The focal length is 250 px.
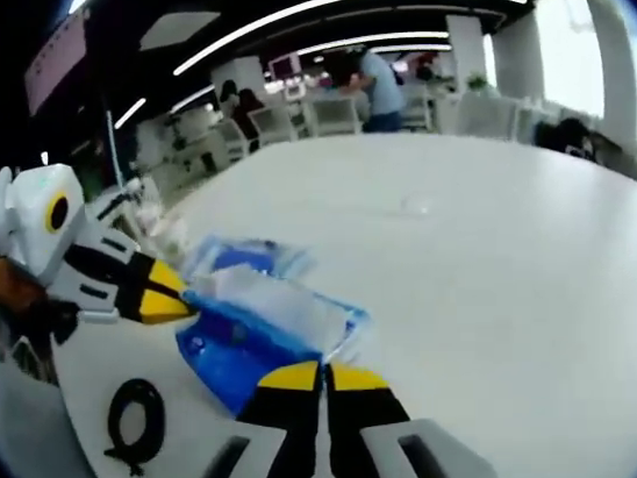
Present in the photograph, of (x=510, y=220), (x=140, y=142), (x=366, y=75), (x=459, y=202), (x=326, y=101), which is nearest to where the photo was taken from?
(x=510, y=220)

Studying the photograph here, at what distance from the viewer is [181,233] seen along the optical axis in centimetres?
38.3

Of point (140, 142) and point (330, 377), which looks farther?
point (140, 142)

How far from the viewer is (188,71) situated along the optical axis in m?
4.12

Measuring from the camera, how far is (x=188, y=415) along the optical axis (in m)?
0.18

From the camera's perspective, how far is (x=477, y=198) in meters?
0.39

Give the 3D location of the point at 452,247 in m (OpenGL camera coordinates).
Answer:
(0.183, -0.009, -0.301)

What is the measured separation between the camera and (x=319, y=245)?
365 mm

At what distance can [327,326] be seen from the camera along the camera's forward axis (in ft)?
0.41

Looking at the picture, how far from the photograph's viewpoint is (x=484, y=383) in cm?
15.2

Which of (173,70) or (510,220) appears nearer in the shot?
(510,220)

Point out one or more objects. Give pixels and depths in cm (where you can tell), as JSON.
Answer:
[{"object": "pack", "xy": [241, 256], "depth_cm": 36.7}, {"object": "black ring-shaped strap", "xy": [135, 414]}]

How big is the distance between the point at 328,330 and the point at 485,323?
0.18 meters

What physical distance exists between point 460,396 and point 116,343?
1.519 ft

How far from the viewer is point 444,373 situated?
0.17 meters

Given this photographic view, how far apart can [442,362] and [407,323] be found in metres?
0.06

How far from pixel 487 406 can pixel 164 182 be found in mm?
5133

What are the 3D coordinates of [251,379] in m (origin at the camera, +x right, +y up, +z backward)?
(-0.043, -0.089, -0.135)
